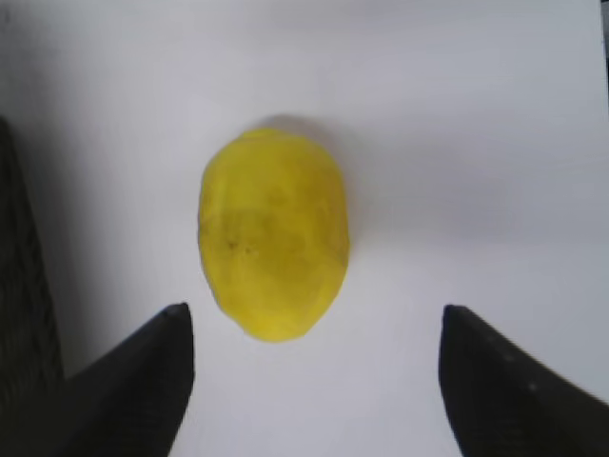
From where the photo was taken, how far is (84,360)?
9.97 inches

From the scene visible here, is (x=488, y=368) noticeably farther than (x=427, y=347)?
No

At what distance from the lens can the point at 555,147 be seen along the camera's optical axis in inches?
8.07

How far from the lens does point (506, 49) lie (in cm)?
20.4

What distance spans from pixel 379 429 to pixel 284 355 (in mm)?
58

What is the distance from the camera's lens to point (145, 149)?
237mm

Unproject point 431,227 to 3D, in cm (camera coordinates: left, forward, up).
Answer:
(-5.8, 21.9, -0.6)

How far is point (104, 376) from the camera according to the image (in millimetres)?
83

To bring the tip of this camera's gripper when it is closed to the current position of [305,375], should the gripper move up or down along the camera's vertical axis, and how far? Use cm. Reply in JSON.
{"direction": "down", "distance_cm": 4.7}

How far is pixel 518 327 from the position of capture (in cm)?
21.4

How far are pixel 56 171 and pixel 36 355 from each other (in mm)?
94

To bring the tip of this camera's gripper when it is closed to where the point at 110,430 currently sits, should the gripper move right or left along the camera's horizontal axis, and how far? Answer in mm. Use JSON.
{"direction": "left", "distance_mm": 34}

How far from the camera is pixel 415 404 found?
8.82 inches

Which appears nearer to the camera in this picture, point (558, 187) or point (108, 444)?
point (108, 444)

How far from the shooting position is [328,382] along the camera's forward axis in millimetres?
230

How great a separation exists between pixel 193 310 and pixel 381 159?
121mm

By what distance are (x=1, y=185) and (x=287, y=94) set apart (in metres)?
0.145

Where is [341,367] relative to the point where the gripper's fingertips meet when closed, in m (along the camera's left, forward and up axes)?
(-0.014, 0.108, -0.042)

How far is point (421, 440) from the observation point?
0.225 meters

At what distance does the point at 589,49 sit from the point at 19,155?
275 millimetres

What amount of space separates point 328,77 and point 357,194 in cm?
5.7

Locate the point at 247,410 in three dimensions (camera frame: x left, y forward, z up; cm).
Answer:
(3.0, 23.8, -9.9)

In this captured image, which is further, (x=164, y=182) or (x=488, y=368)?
(x=164, y=182)

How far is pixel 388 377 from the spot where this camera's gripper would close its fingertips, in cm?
12.0

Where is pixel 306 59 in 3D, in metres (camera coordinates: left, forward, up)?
(0.000, 0.221, 0.073)
